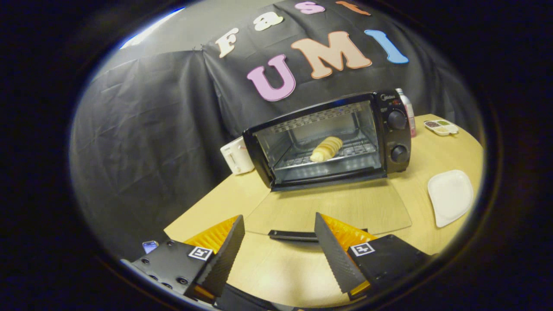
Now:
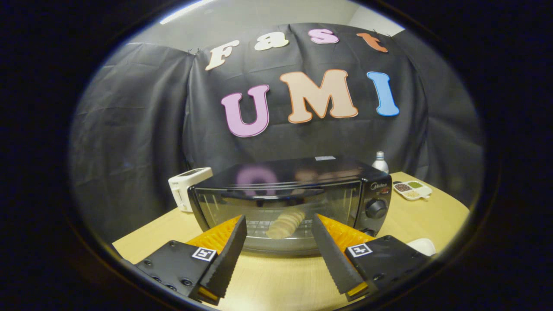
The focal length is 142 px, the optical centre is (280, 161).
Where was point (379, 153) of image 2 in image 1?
[397, 91]
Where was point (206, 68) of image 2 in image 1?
[220, 56]
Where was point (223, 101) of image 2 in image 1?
[248, 76]
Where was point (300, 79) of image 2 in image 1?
[309, 44]
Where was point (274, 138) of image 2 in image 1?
[305, 95]
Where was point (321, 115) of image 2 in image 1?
[340, 68]
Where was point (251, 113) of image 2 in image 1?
[277, 79]
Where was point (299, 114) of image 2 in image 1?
[320, 70]
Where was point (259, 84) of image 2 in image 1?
[276, 55]
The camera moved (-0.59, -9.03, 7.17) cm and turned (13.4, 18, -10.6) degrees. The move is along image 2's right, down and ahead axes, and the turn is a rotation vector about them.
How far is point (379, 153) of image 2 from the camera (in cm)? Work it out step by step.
In image 1: (397, 91)
Lens distortion: too large to triangulate
Depth ≈ 38.0 cm
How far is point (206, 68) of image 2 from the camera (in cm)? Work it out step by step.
In image 1: (220, 56)
Lens distortion: too large to triangulate
Depth ≈ 69.0 cm
